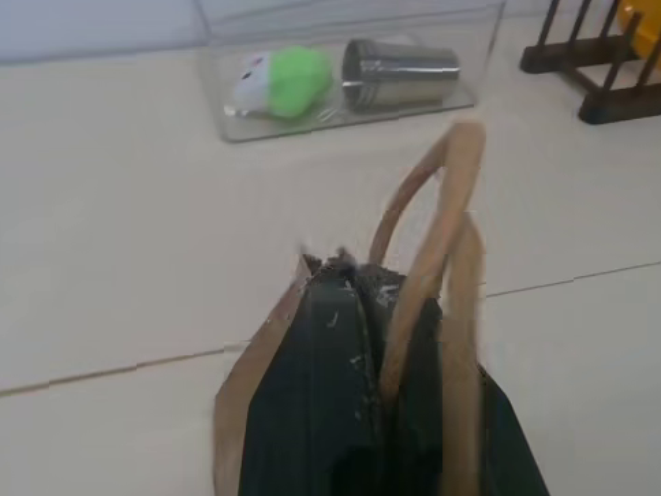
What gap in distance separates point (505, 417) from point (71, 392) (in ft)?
0.828

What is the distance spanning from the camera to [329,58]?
417mm

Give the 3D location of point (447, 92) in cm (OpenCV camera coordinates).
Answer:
(9.8, -13.2, 45.6)

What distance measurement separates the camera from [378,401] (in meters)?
0.065

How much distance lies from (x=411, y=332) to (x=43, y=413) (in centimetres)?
24.6

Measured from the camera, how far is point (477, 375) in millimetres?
65

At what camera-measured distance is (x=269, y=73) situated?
0.398 meters

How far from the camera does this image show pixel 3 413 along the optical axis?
253 millimetres

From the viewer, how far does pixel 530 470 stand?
0.062m

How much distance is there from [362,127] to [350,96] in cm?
2.7

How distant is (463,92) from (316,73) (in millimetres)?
140

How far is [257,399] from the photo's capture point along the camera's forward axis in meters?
0.065

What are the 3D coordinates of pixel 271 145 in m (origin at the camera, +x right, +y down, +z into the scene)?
(-0.046, -0.079, 0.415)

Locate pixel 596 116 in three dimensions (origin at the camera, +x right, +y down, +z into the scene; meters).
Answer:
(0.221, -0.110, 0.454)

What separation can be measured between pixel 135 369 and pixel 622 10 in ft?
1.855

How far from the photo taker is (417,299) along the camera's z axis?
73 mm

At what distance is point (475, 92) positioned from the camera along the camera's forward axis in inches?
18.76
